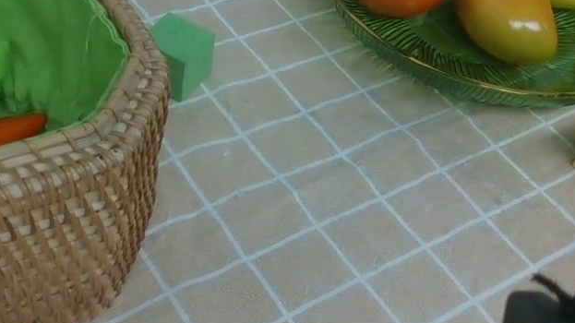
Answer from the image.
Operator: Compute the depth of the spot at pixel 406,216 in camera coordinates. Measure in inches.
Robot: 19.1 in.
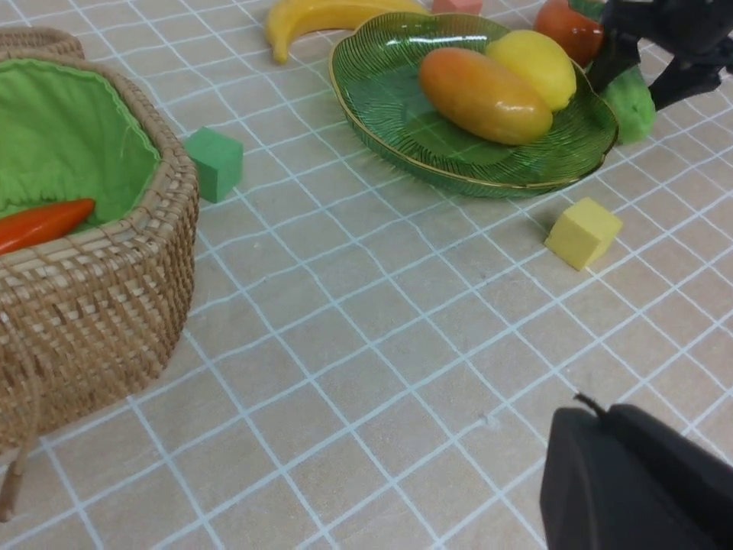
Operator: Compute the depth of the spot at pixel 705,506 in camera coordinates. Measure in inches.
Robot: 3.6 in.
